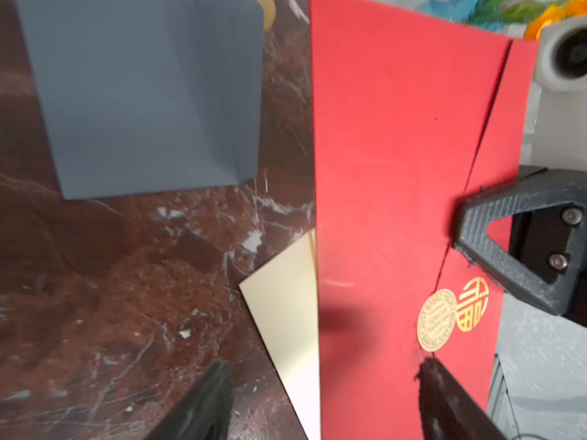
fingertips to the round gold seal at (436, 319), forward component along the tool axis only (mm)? 29 millimeters.
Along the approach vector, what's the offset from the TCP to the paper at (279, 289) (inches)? 5.0 inches.
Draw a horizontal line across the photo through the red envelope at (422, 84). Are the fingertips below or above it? Below.
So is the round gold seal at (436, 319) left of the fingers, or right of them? Right.
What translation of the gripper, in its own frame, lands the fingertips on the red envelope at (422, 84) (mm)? 32 millimeters to the right, then 78 millimeters up, then 43 millimeters forward.
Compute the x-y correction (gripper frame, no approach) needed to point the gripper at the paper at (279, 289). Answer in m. 0.038 meters to the left, then 0.080 meters down.
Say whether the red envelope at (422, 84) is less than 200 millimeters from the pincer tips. Yes.
